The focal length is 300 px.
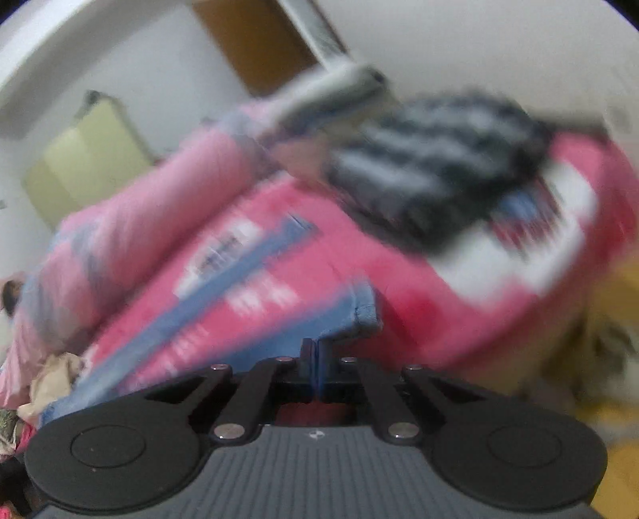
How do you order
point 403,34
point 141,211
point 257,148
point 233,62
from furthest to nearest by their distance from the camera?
point 233,62, point 403,34, point 257,148, point 141,211

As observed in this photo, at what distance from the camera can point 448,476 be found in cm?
4.1

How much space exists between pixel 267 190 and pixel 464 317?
703mm

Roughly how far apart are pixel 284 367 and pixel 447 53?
1.523 meters

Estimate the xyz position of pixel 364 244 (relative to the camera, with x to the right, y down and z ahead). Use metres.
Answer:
(0.054, -0.036, 0.352)

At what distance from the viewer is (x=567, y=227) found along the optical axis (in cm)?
21.5

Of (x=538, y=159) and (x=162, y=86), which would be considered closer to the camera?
(x=538, y=159)

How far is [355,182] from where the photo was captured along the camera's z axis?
36.1 cm

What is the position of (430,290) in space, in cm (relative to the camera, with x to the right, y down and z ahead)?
(9.6, 1.4, 24.4)

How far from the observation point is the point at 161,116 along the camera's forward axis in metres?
2.039

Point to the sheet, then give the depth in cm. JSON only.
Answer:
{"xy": [419, 280], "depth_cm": 25.5}

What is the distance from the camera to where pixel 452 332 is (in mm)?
218

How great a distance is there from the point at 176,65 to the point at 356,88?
243.4cm

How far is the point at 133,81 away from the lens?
5.933ft

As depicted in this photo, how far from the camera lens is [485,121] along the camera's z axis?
265mm

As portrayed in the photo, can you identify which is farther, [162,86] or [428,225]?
[162,86]

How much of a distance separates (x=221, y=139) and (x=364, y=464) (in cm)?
94.5

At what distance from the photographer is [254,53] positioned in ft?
6.301
